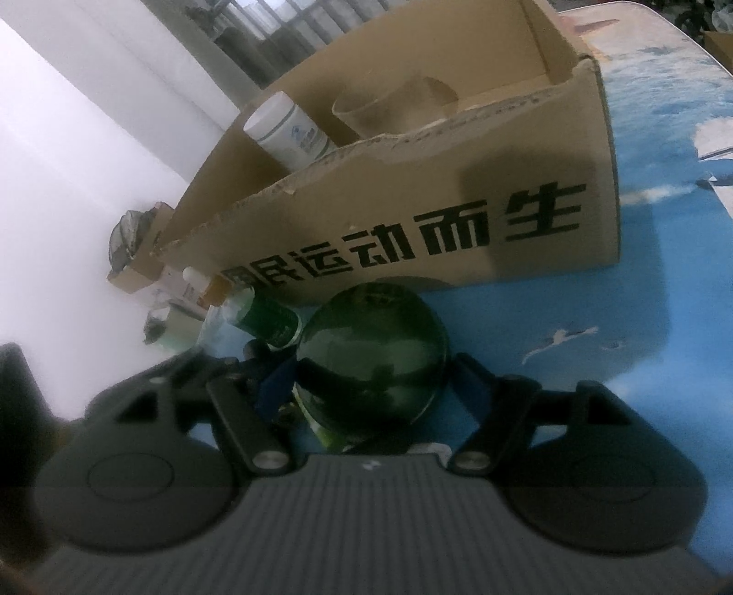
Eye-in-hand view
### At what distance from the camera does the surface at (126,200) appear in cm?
119.7

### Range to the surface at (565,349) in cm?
15.4

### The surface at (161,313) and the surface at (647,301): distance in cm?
163.4

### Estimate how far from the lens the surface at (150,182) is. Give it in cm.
108.6

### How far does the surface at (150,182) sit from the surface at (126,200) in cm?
24.9

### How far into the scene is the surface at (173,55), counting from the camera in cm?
83.6

